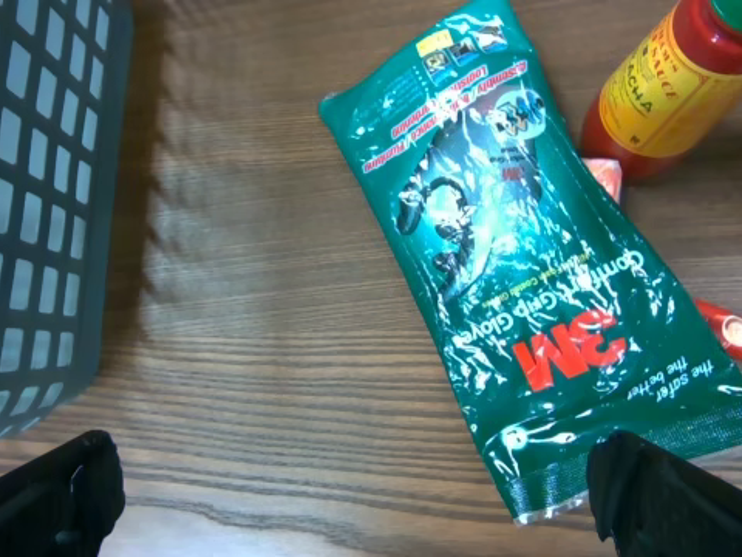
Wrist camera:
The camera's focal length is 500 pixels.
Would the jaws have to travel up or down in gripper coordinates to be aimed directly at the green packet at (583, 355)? down
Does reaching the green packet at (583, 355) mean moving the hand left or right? right
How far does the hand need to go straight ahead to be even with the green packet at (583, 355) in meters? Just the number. 0.156
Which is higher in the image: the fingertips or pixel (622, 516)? the fingertips
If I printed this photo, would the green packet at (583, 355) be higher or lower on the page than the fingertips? higher
